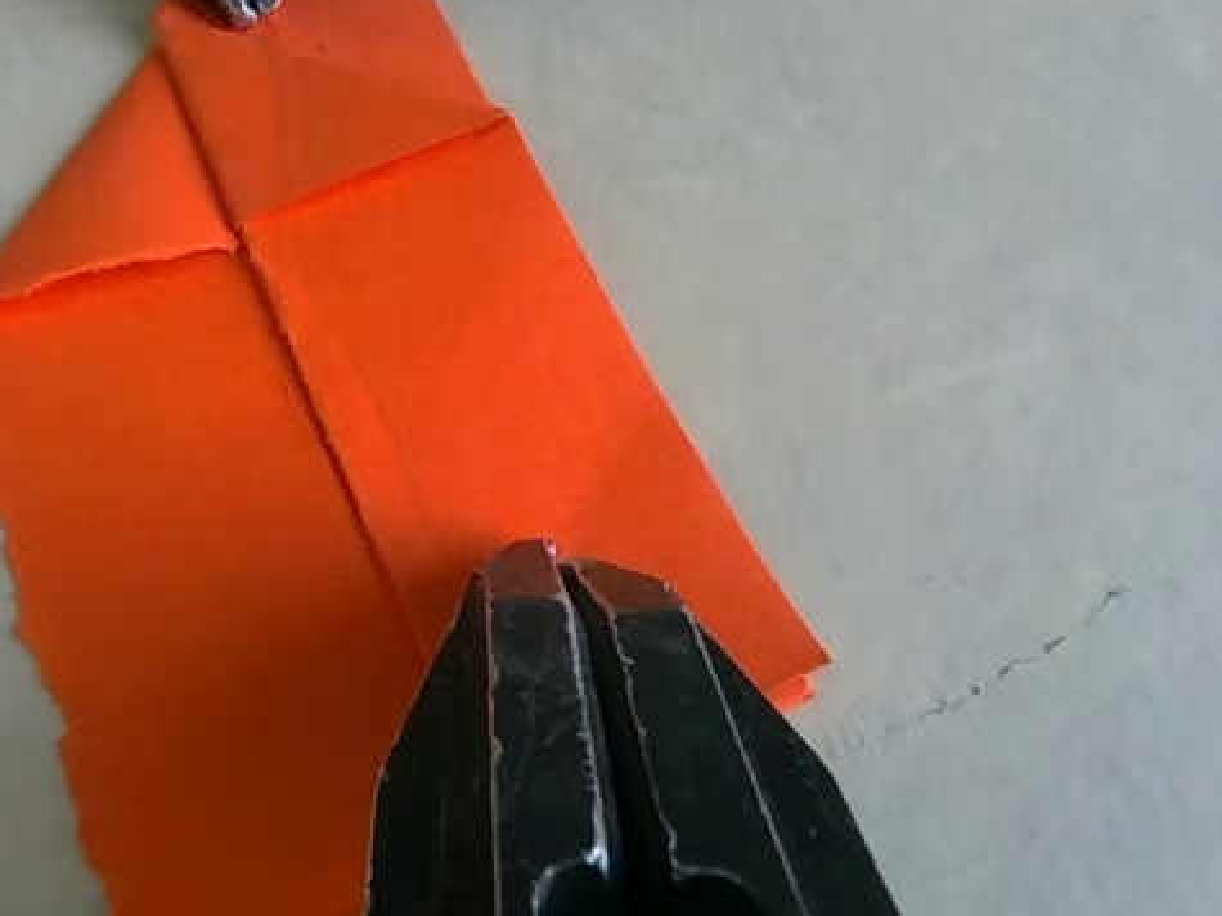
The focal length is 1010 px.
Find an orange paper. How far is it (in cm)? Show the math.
Location: (297, 353)
Edges: (9, 547), (583, 258)
Apparent size = √((583 − 9)² + (547 − 258)²) = 643 px
Real size ≈ 7.4 cm
Depth = focal length × real size / apparent size = 1010 × 7.4 / 643 = 11.6 cm
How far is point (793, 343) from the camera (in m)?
0.122
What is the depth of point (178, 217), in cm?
12.2
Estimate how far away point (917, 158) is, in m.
0.134
